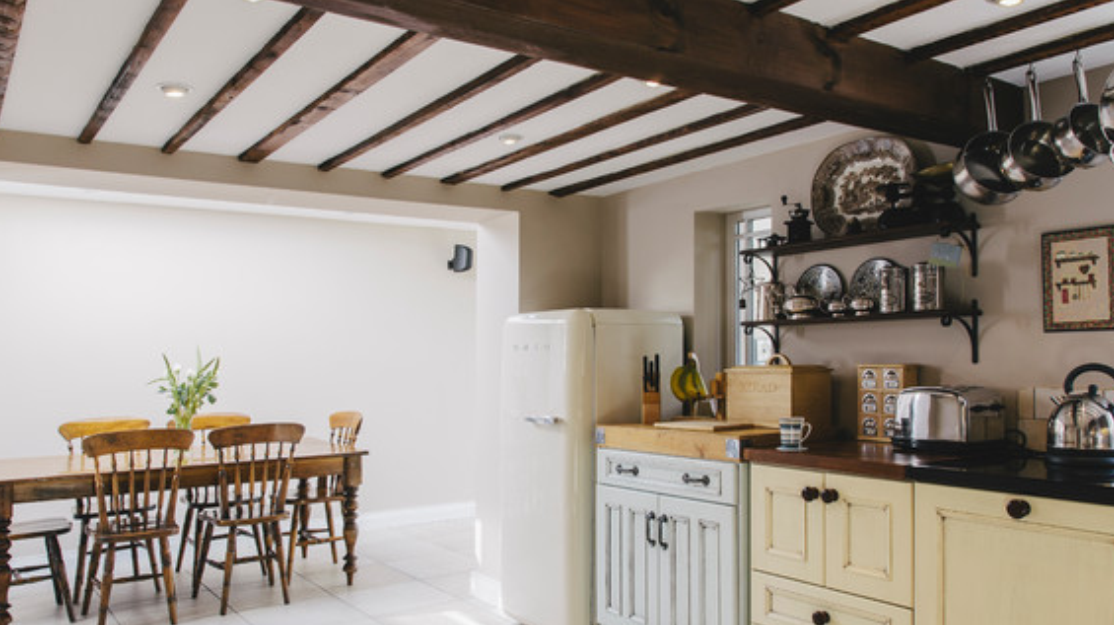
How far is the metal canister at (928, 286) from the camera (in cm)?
332.8
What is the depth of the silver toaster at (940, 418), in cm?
302.3
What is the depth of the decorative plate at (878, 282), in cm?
366.8
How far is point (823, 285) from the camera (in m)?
3.88
